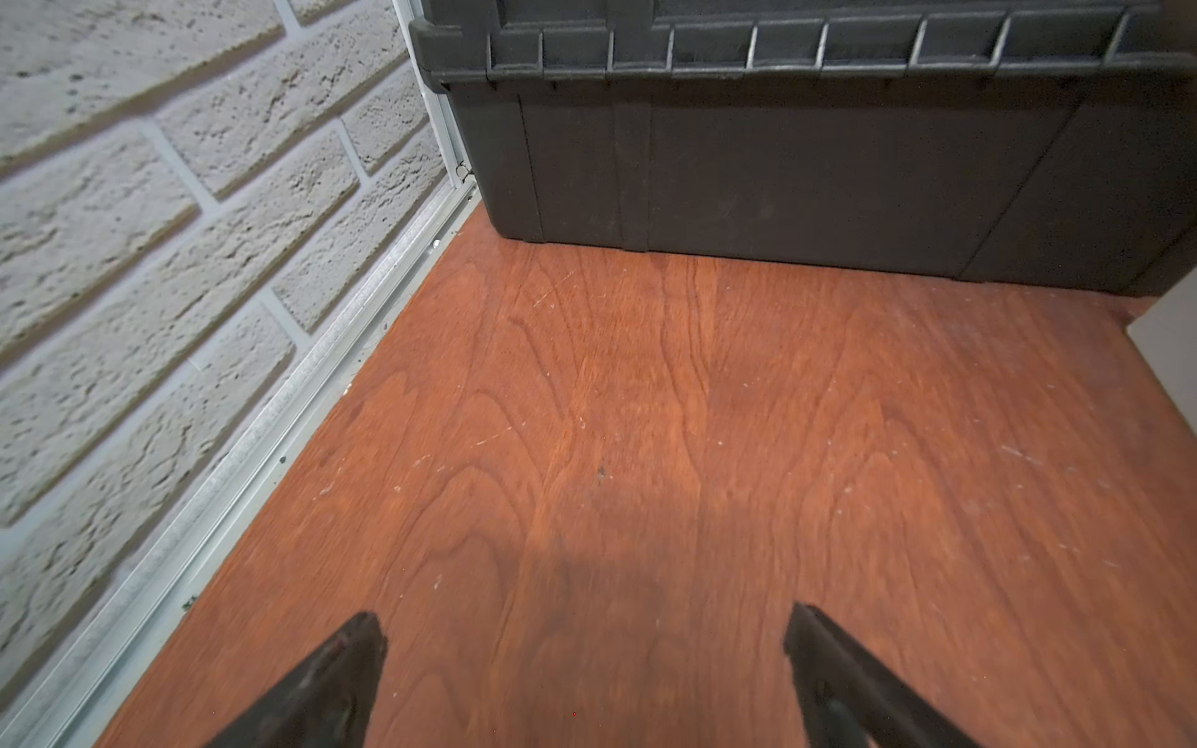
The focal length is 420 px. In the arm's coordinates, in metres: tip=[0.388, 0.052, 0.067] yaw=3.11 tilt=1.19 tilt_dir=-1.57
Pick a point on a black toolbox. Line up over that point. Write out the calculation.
Black toolbox: pixel (974, 141)
Spot straight below the gripper: (608, 666)
Offset right in the image ≈ 0.158 m
Offset up in the image ≈ 0.154 m
Image right, in the arm's axes = (cos(yaw), sin(yaw)) = (cos(3.11), sin(3.11)) = (-1.000, 0.032)
Image up, in the arm's axes = (-sin(yaw), cos(yaw)) = (-0.032, -1.000)
Move = offset right · image right + offset up · image up = 0.158 · (-1.000, 0.032) + 0.154 · (-0.032, -1.000) = (-0.163, -0.149) m
Goal = tip + move = (0.388, 0.052) + (-0.163, -0.149) = (0.225, -0.097) m
Length of the move = √((-0.163)² + (-0.149)²) = 0.221 m
Lined up before the move (within 0.02 m)? 0.221 ≥ 0.02, so no
